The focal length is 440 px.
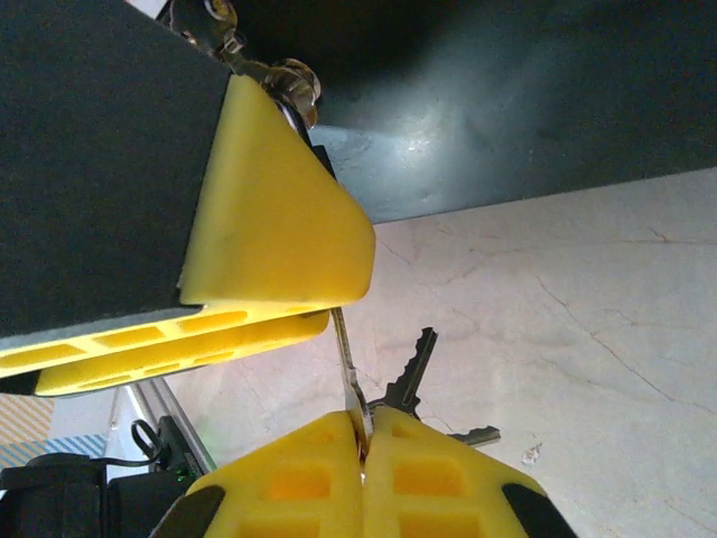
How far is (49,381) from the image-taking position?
0.292ft

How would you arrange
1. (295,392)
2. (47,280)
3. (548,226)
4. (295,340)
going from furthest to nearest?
(295,392) > (548,226) > (295,340) > (47,280)

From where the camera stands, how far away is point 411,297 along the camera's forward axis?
0.228 metres

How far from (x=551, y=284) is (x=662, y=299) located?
0.123 ft

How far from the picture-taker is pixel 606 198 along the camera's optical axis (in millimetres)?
161

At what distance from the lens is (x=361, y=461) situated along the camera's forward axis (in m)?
0.070

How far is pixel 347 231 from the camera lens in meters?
0.080

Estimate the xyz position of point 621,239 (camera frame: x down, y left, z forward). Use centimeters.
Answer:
(-1.1, -9.5, 15.5)

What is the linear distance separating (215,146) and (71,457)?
1.271 feet

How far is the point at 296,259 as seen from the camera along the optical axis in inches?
2.62

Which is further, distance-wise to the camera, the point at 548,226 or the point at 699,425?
the point at 548,226

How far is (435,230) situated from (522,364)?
0.255 feet

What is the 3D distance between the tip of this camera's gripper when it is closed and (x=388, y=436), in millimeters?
17

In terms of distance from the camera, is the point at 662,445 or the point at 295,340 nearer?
the point at 295,340

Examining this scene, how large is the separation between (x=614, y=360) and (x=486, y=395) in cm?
5.4

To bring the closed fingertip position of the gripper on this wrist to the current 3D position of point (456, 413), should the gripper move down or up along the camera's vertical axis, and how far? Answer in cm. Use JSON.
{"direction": "down", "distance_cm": 2.9}

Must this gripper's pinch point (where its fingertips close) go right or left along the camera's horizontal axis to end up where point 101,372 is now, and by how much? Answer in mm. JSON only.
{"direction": "left", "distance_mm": 54}

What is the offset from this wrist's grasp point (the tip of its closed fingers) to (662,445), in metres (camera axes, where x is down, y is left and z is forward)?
(0.021, -0.097, 0.046)

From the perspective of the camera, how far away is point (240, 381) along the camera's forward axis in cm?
35.8

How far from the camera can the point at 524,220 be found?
0.605 ft

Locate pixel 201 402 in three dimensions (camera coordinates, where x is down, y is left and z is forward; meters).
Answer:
(0.124, 0.143, 0.411)

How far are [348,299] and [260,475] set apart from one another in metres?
0.032

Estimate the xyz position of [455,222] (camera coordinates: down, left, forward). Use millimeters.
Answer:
(-23, -49, 212)

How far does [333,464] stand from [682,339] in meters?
0.128

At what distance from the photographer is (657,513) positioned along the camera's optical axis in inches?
5.42

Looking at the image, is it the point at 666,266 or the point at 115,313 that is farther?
the point at 666,266

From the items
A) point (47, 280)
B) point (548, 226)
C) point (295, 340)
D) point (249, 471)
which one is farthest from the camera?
point (548, 226)
